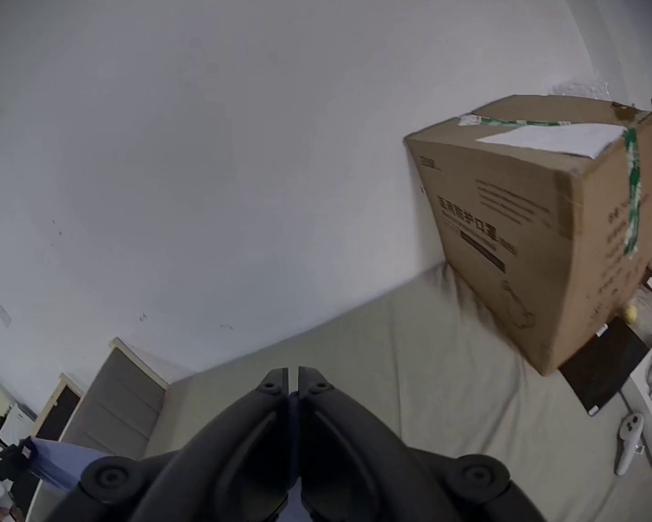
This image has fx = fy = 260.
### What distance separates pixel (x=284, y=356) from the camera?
It's roughly 0.967 m from the lens.

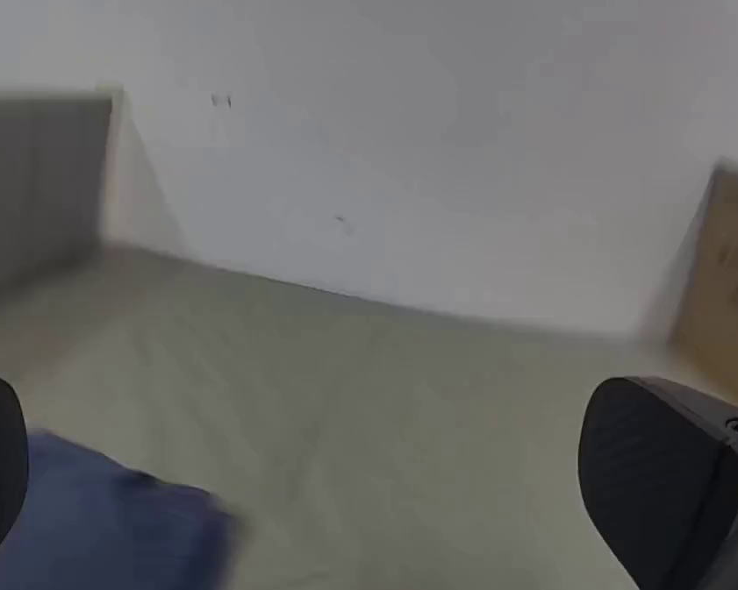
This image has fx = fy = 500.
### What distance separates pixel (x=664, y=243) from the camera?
It's roughly 1.153 m from the lens.

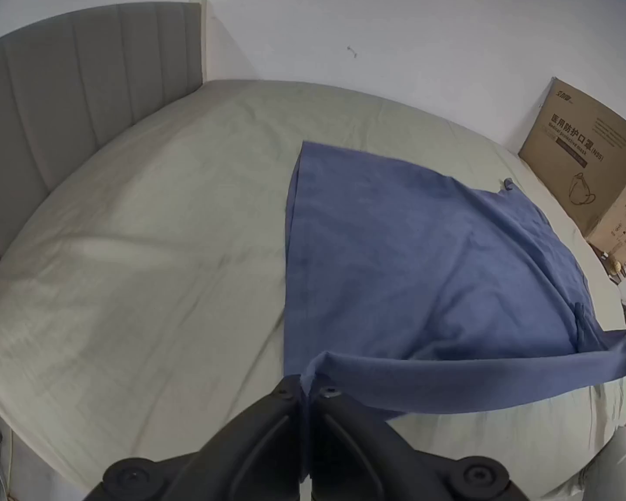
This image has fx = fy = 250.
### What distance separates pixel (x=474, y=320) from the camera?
It's roughly 0.208 m from the lens.

